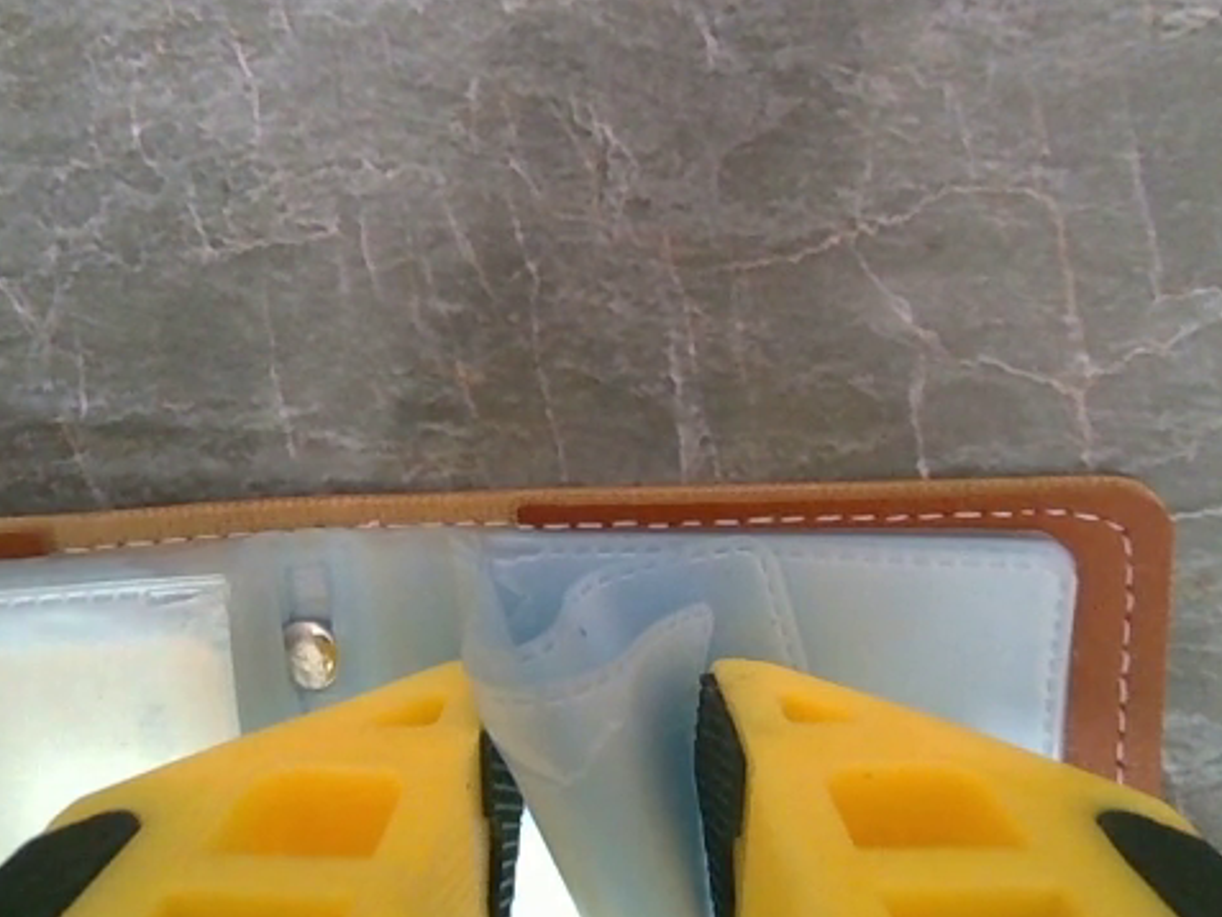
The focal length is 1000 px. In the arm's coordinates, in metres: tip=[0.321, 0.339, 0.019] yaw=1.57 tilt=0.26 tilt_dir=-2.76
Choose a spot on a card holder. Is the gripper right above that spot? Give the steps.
Card holder: at (1115, 603)
Spot straight below the gripper: (616, 701)
Offset right in the picture ≈ 0.046 m
Offset up in the picture ≈ 0.010 m
Picture right, in the arm's axes = (cos(yaw), sin(yaw)) = (cos(1.57), sin(1.57)) = (0.001, 1.000)
Picture up, in the arm's axes = (-sin(yaw), cos(yaw)) = (-1.000, 0.001)
Move = offset right × picture right + offset up × picture up = 0.046 × (0.001, 1.000) + 0.010 × (-1.000, 0.001) = (-0.010, 0.046) m
Goal = tip + move = (0.321, 0.339) + (-0.010, 0.046) = (0.311, 0.385) m
Distance to move = √((-0.010)² + 0.046²) = 0.047 m
Lined up (within 0.02 m)? 0.047 ≥ 0.02, so no
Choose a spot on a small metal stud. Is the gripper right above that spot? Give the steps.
Small metal stud: at (311, 654)
Spot straight below the gripper: (616, 701)
Offset right in the picture ≈ -0.027 m
Offset up in the picture ≈ 0.007 m
Picture right, in the arm's axes = (cos(yaw), sin(yaw)) = (cos(1.57), sin(1.57)) = (0.001, 1.000)
Picture up, in the arm's axes = (-sin(yaw), cos(yaw)) = (-1.000, 0.001)
Move = offset right × picture right + offset up × picture up = -0.027 × (0.001, 1.000) + 0.007 × (-1.000, 0.001) = (-0.007, -0.027) m
Goal = tip + move = (0.321, 0.339) + (-0.007, -0.027) = (0.314, 0.312) m
Distance to move = √((-0.007)² + (-0.027)²) = 0.028 m
Lined up (within 0.02 m)? 0.028 ≥ 0.02, so no
